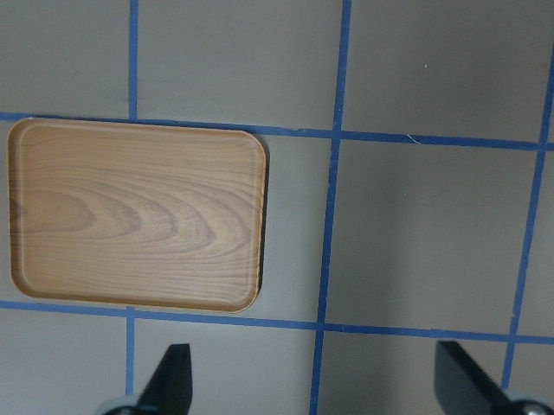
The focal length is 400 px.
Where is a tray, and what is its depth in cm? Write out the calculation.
Location: (132, 213)
Endpoints: (9, 206), (261, 223)
Size in the image = √((261 - 9)² + (223 - 206)²) = 253 px
True size ≈ 31.4 cm
Distance = focal length × true size / size in the image = 400 × 31.4 / 253 = 49.6 cm
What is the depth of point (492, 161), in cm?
47.9
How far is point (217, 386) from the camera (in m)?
0.53
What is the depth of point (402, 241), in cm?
49.5
